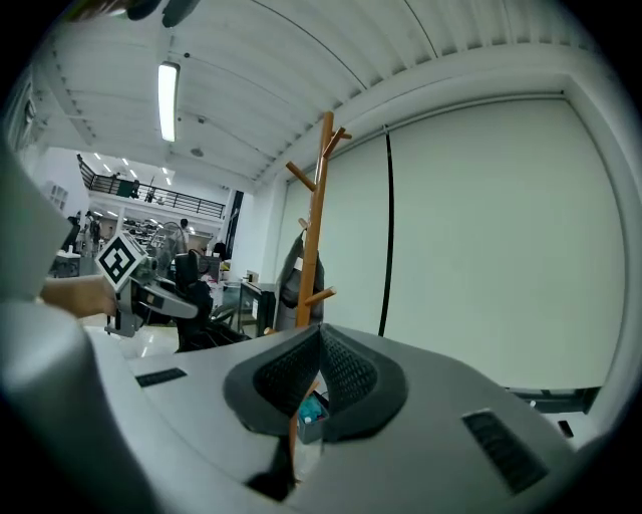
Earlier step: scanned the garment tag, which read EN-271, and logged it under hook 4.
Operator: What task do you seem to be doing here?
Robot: Unclear, perhaps something at the coat rack
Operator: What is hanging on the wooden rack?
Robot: A dark grey garment or bag
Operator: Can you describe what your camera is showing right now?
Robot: A wide fisheye view over my grey gripper shows a wooden coat rack in front of large pale blinds, with a bright open workspace and a railed upper level to the left.
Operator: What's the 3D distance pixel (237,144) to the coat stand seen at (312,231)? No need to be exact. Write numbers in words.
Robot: Two hundred fifty-one centimetres.
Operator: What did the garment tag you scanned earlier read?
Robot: EN-271
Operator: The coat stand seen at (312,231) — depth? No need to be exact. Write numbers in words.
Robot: Thirty-four centimetres.
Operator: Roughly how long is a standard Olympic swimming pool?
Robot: 50 metres
